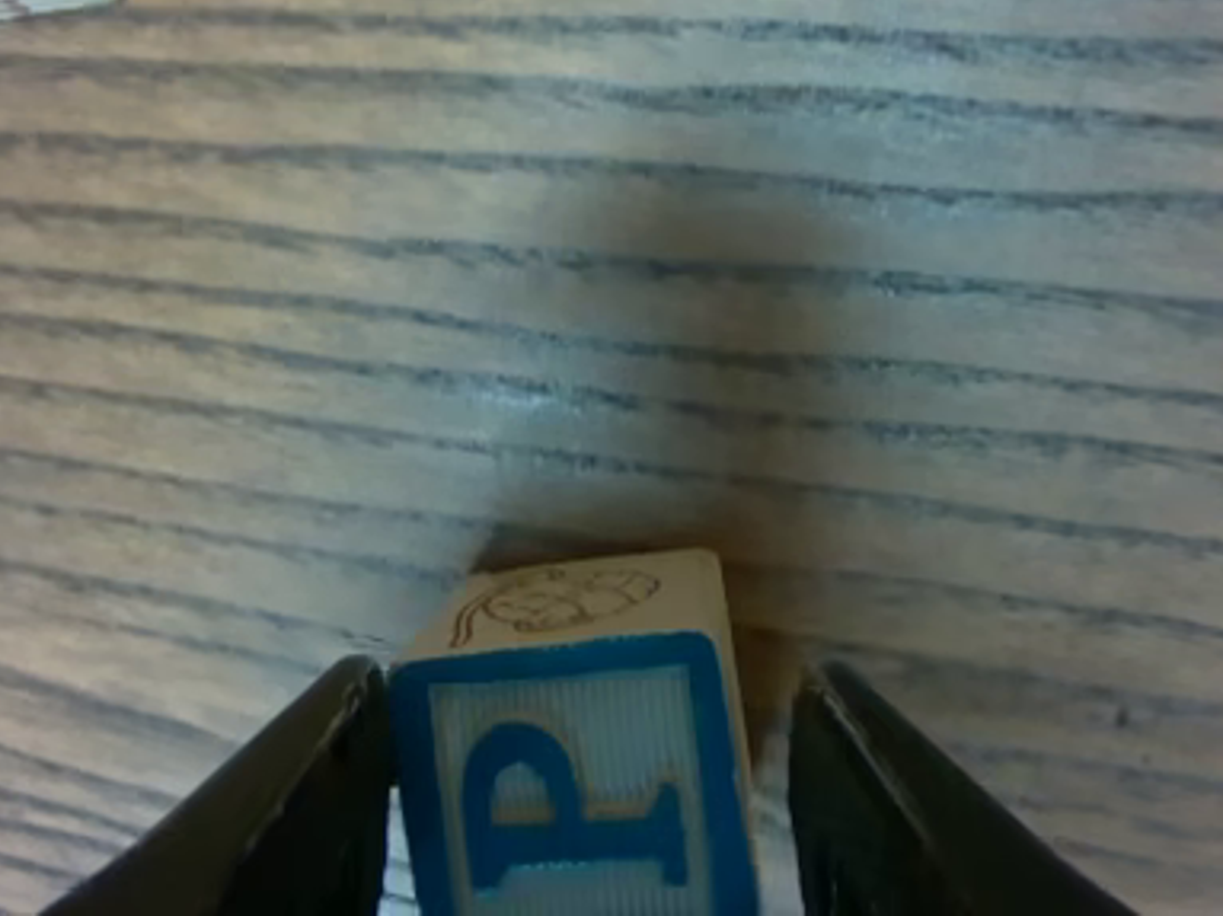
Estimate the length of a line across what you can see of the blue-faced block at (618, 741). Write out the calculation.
Real span ~ 2.8 cm
Opposite edges: (401, 762), (738, 730)
Span in the image = sqrt((738 - 401)**2 + (762 - 730)**2) = 339 px
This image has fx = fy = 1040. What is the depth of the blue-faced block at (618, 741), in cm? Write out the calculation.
Depth = focal length * real span / span in the image = 1040 * 2.8 / 339 = 8.6 cm
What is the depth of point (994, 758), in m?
0.113
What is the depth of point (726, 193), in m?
0.114
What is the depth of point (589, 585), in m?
0.104
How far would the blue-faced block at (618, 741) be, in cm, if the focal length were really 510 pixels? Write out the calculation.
Depth = focal length * real span / span in the image = 510 * 2.8 / 339 = 4.2 cm
